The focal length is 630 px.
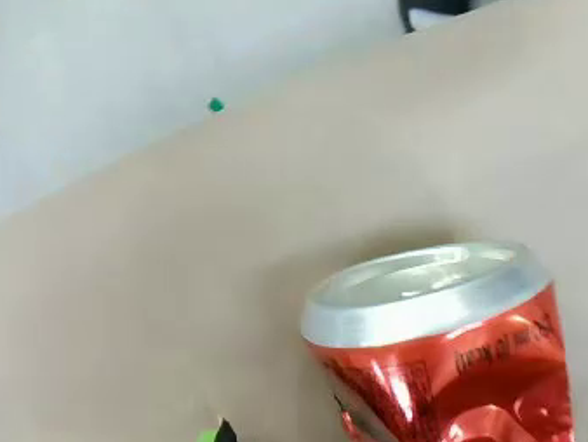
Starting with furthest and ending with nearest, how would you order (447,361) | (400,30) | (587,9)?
(400,30)
(587,9)
(447,361)

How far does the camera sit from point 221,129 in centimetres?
14.9

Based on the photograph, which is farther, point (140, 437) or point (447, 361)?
point (140, 437)

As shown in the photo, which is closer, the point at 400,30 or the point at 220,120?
the point at 220,120

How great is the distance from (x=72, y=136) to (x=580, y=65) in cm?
99.4

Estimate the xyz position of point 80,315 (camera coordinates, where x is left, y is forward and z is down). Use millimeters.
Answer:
(54, 152, 23)

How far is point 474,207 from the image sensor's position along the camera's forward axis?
15.0cm

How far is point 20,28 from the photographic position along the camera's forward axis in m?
1.01

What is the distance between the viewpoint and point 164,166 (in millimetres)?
149

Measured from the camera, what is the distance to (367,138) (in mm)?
148

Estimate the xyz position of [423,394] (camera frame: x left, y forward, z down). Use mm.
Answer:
(-22, 105, 30)

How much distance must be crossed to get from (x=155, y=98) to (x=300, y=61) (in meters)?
0.24

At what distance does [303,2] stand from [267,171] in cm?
91.7

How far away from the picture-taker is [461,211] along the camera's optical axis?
150mm

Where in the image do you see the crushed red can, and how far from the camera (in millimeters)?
(447, 439), 107 millimeters

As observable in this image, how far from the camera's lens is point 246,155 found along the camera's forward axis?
149mm

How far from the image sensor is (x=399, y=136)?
0.15m
